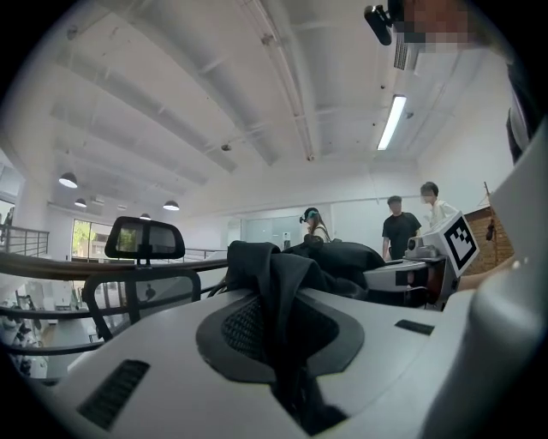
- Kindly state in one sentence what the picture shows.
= The picture shows a wide-angle view of a white, high-ceilinged room with dark fabric over a pale surface in the foreground, an office chair to the left and people in the background.
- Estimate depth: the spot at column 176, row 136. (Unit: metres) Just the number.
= 2.40
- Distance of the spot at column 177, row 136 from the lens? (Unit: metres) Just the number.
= 2.34
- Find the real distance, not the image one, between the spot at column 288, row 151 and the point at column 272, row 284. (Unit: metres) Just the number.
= 3.66
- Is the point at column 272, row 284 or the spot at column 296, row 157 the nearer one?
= point at column 272, row 284
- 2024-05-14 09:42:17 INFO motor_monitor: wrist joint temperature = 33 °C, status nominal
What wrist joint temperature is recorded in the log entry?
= The recorded wrist joint temperature is 33 °C.
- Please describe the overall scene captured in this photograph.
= The photograph shows a bright indoor space with a high white ceiling, exposed beams, hanging lamps and a lit tube light, viewed through a wide-angle lens. A pale surface with dark fabric lying over it fills the foreground, with a black mesh chair with a headrest to the left and a black-and-white square marker to the right. Several people are visible in the background, and a railing runs along the left side.
